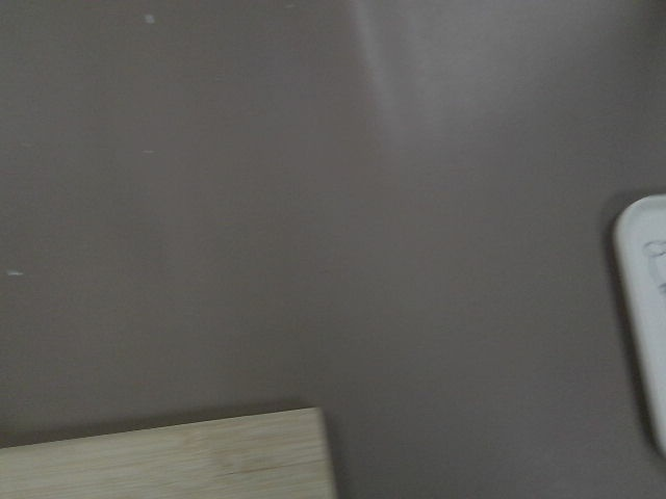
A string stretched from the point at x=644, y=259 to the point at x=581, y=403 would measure 5.0 inches.
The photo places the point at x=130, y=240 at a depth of 14.0 inches.
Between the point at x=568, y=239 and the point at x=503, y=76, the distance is 5.7 inches.
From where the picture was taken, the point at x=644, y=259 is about 15.2 inches away.
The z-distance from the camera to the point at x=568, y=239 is 15.2 inches.
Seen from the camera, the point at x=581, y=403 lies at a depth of 14.5 inches.
